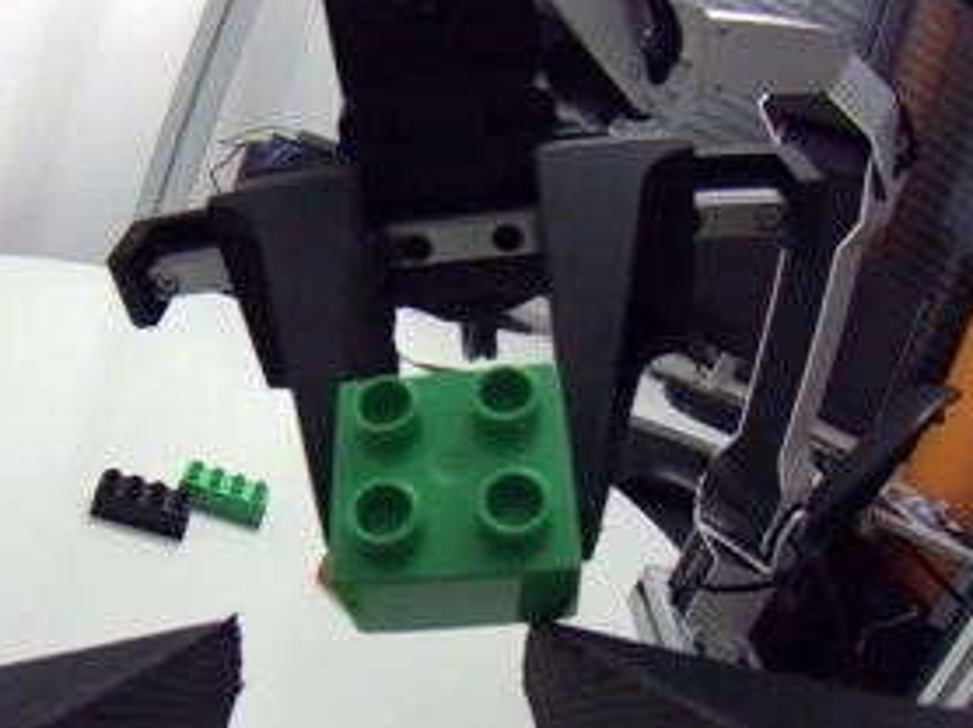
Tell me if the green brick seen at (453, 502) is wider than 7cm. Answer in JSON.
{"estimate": false}
